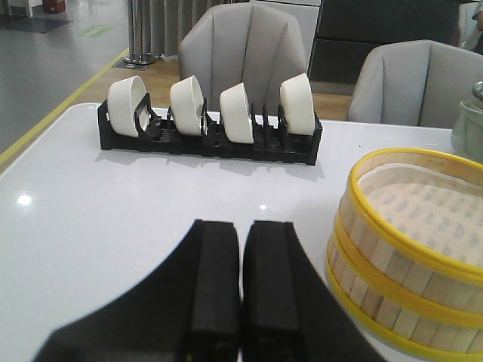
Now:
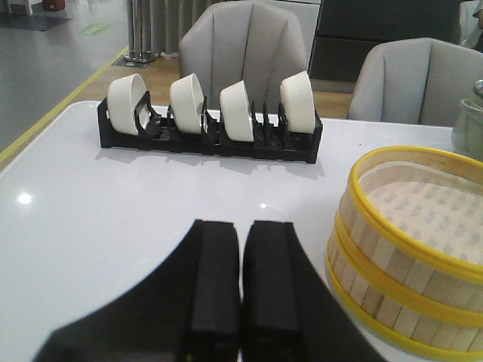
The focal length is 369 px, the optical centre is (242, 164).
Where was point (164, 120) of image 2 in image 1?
[164, 122]
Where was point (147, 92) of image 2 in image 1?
[147, 94]
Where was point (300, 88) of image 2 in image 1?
[300, 90]
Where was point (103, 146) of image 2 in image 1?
[103, 148]
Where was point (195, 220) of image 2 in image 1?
[195, 220]
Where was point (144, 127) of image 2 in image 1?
[144, 128]
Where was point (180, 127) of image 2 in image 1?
[180, 128]
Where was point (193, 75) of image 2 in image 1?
[193, 77]
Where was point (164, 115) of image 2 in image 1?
[164, 117]
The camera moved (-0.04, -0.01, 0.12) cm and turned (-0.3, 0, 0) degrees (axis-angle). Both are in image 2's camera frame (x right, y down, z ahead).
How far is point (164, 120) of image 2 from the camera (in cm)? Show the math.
In image 1: (164, 122)
Lens distortion: small
Without the rotation = (164, 122) rotated by (0.3, 0, 0) degrees = (164, 120)
Disparity in x = 164 - 164 = 0 px, too small to triangulate
Depth by eye: about 75.9 cm
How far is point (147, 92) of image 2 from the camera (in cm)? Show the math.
In image 1: (147, 94)
Lens distortion: small
Without the rotation = (147, 94) rotated by (0.3, 0, 0) degrees = (147, 92)
Disparity in x = 147 - 147 = 0 px, too small to triangulate
Depth by eye: about 74.1 cm
